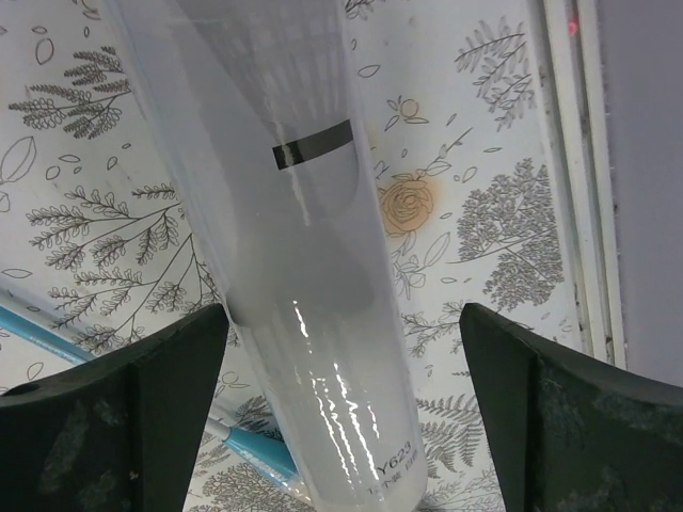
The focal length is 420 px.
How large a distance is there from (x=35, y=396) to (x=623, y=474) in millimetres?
96

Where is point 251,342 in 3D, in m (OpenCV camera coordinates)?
(-0.032, 0.028, 0.143)

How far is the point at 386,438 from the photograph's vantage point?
17.0cm

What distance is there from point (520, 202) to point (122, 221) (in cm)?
18.5

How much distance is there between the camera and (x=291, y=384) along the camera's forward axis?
0.15m

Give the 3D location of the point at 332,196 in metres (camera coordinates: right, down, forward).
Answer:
(-0.004, -0.018, 0.120)

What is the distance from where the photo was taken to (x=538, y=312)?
9.76 inches

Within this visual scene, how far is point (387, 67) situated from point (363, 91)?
0.044 feet

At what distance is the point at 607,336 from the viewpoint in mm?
307

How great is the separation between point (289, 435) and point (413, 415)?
5.6cm

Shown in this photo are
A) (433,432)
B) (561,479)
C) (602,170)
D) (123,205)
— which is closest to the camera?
(561,479)

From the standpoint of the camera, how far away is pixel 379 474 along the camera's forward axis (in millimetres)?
175

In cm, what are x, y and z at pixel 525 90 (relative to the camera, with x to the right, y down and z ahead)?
(8.0, -7.6, 18.5)

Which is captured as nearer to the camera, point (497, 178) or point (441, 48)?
point (441, 48)

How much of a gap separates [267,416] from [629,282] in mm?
263

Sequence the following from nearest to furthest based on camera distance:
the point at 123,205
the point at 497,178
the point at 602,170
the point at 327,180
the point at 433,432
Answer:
the point at 327,180 → the point at 123,205 → the point at 497,178 → the point at 602,170 → the point at 433,432

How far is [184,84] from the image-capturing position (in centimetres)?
10.2

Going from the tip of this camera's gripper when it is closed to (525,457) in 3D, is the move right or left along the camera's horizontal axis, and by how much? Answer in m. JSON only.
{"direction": "right", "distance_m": 0.044}

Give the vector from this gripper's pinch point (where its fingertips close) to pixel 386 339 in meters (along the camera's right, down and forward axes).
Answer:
(0.017, 0.010, 0.005)

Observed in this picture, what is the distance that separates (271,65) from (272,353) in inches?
3.48

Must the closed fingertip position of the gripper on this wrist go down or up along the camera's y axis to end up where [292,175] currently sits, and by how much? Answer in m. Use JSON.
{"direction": "up", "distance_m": 0.042}

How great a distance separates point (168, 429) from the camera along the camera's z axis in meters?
0.10

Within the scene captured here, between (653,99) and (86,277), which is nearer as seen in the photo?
(86,277)

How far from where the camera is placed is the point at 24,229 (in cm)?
16.3

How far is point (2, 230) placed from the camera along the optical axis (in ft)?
0.53

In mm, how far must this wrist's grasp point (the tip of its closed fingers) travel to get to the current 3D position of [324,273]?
26
